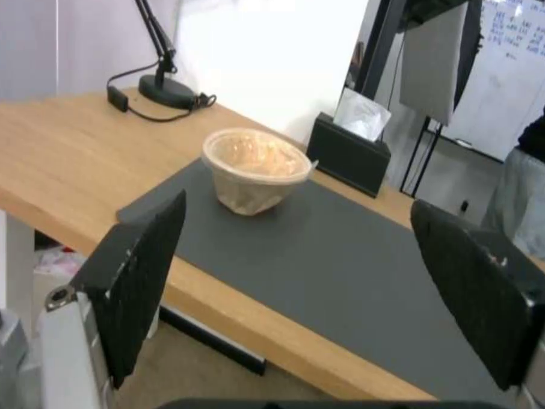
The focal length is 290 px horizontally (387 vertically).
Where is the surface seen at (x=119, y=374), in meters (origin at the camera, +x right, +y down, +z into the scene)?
(-0.044, 0.036, 0.082)

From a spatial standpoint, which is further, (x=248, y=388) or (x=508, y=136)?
(x=508, y=136)

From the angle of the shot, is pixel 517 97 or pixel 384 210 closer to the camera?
pixel 384 210

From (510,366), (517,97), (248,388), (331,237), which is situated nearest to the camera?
(510,366)

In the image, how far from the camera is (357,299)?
39.3cm

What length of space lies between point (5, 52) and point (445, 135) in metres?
2.885

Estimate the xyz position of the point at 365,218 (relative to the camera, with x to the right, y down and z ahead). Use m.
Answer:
(0.196, 0.022, 0.612)

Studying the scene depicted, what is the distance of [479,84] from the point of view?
2.392 m

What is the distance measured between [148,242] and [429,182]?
3.126 metres

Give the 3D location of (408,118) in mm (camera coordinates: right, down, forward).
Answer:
(1289, -615, 2756)

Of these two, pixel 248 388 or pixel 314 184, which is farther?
pixel 248 388

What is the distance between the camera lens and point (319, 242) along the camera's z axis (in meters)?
0.472

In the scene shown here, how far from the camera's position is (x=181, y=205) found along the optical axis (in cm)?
12.6

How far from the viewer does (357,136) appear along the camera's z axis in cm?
73.4

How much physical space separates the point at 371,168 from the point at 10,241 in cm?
68.8

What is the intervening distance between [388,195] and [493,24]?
2294mm

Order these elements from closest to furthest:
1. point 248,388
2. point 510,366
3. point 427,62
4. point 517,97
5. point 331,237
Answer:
point 510,366 → point 331,237 → point 248,388 → point 427,62 → point 517,97

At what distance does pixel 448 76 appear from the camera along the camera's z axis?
1625mm

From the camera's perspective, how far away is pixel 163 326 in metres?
1.261

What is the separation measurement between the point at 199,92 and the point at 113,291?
93.4 centimetres

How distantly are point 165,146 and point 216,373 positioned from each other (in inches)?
34.21

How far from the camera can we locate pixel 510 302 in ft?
0.247

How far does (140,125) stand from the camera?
588mm
